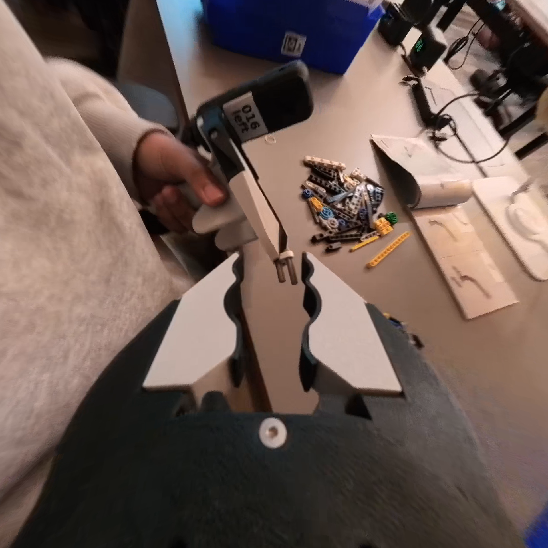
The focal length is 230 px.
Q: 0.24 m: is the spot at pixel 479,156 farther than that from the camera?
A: Yes.
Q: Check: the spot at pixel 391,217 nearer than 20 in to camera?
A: Yes.
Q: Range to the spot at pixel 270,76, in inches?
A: 7.9 in.
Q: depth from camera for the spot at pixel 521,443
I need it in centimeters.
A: 28.1 cm.
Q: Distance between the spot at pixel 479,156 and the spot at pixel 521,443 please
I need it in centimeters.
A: 55.9 cm.
